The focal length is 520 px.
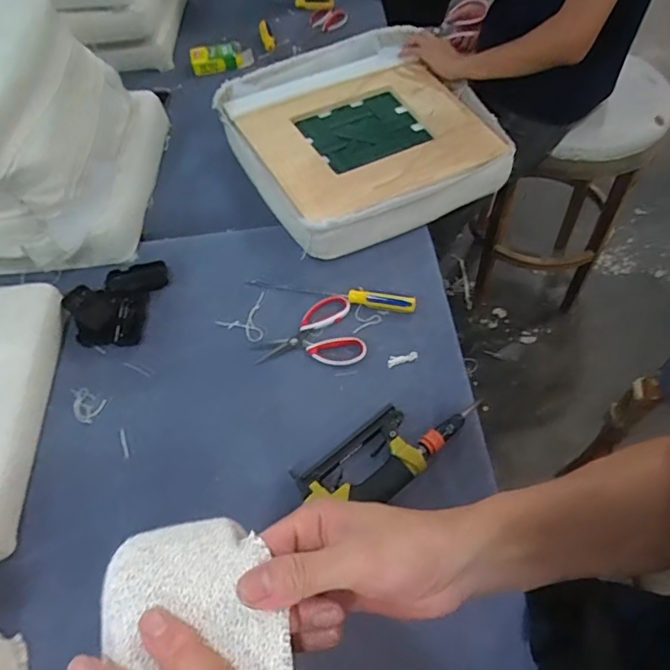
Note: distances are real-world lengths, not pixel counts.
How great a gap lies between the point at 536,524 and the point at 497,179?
0.82 metres

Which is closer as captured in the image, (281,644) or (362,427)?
(281,644)

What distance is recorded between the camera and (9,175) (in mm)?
817

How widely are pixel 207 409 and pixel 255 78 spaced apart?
768mm

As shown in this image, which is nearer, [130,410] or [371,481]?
[371,481]

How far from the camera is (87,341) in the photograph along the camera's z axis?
34.25 inches

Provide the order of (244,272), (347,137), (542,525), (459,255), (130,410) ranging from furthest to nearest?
(459,255) → (347,137) → (244,272) → (130,410) → (542,525)

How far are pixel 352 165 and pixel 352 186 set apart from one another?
0.174 feet

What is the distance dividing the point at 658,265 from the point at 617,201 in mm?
666

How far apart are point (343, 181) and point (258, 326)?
31.3 cm

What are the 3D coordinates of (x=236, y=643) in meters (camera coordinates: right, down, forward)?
(-0.050, 0.157, 0.265)

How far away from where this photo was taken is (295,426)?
82.3 cm

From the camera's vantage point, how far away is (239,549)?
293 mm

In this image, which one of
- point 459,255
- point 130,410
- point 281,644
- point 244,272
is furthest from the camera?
point 459,255

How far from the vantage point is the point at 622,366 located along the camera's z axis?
5.506 ft

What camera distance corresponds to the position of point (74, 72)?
1.01 m

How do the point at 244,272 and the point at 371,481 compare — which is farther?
the point at 244,272

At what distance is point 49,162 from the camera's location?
2.860 feet

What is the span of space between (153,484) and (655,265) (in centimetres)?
184.0

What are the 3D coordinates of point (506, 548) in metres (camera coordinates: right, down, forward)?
(0.102, 0.128, 0.312)

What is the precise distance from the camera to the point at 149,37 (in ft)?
4.47

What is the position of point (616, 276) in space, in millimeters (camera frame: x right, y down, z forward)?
(989, -205, 1833)

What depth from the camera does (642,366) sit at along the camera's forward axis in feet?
5.52
